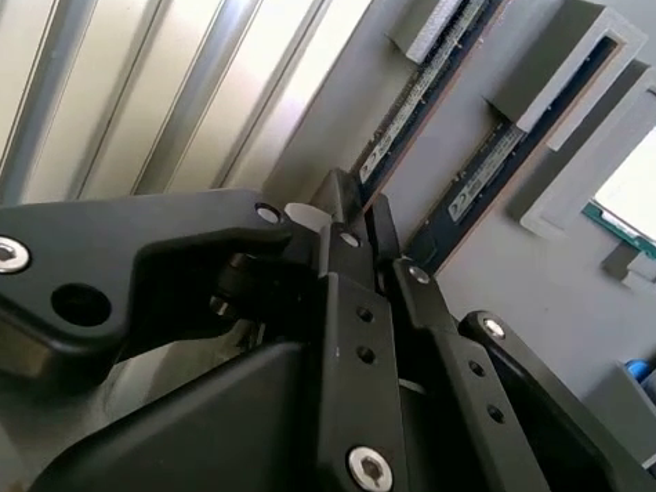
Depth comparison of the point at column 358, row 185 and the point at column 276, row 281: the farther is the point at column 358, row 185.
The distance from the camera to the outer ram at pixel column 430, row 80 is 13.8 centimeters.
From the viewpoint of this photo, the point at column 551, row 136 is 14.4 centimeters away.
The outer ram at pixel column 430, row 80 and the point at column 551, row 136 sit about 3.6 centimeters from each other.
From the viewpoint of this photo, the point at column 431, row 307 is 11.7 centimeters away.
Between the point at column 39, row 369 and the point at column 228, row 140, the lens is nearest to the point at column 39, row 369.
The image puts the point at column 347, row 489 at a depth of 6.0 centimeters.
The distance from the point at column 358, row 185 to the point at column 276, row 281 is 5.3 centimeters.
